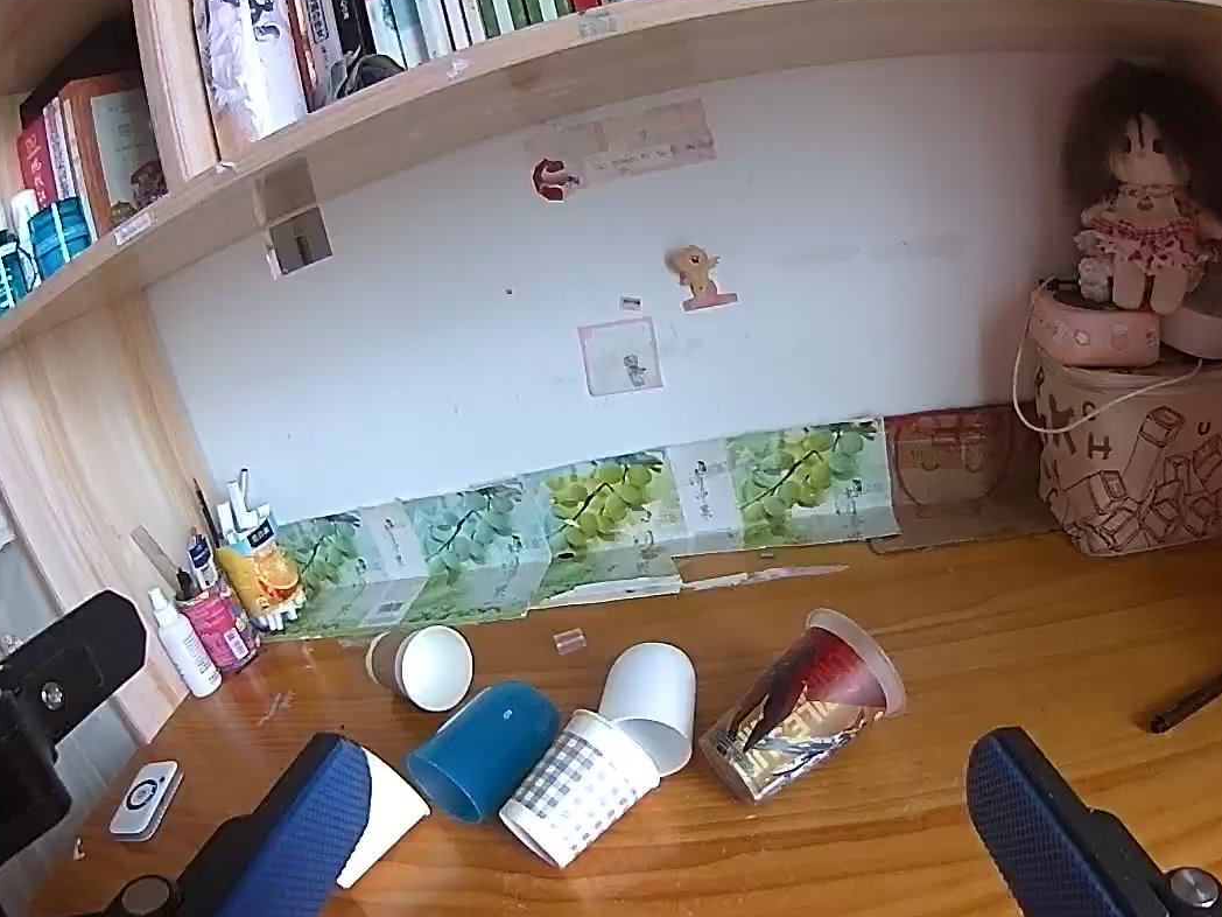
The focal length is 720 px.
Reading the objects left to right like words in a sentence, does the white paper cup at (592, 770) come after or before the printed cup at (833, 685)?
Before.

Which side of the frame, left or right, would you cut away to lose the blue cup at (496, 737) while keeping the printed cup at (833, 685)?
Left.

